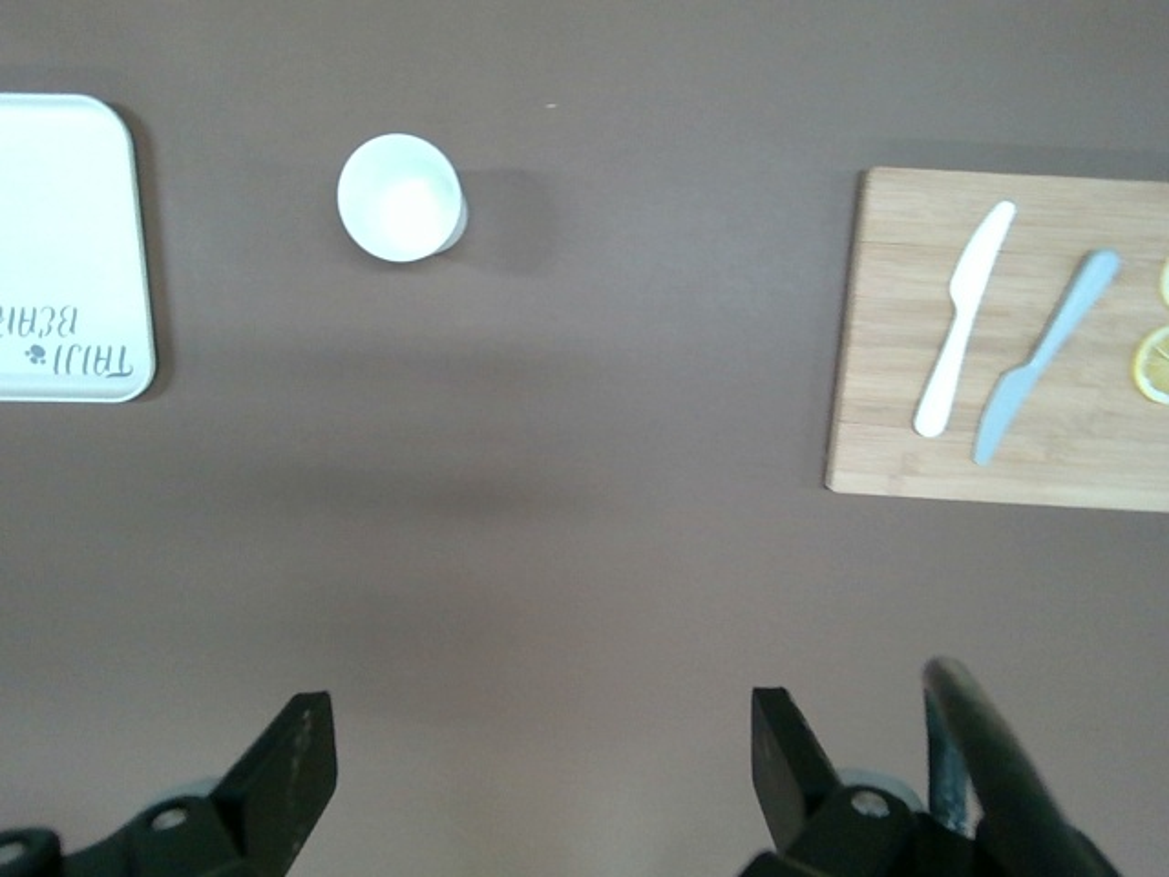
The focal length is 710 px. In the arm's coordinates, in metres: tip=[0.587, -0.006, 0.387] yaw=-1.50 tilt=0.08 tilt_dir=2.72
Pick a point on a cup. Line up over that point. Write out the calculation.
Cup: at (399, 192)
Going straight down, the gripper lands at: (590, 423)
Gap right in the picture ≈ -0.131 m
Gap up in the picture ≈ 0.168 m
Picture right, in the arm's axes = (cos(yaw), sin(yaw)) = (cos(-1.50), sin(-1.50)) = (0.071, -0.997)
Picture up, in the arm's axes = (-sin(yaw), cos(yaw)) = (0.997, 0.071)
Move = gap right * picture right + gap up * picture up = -0.131 * (0.071, -0.997) + 0.168 * (0.997, 0.071) = (0.158, 0.143) m
New position = tip + move = (0.587, -0.006) + (0.158, 0.143) = (0.745, 0.137) m
Length of the move = sqrt(0.158^2 + 0.143^2) = 0.213 m
Lined up before the move (within 0.02 m)? 0.213 >= 0.02, so no
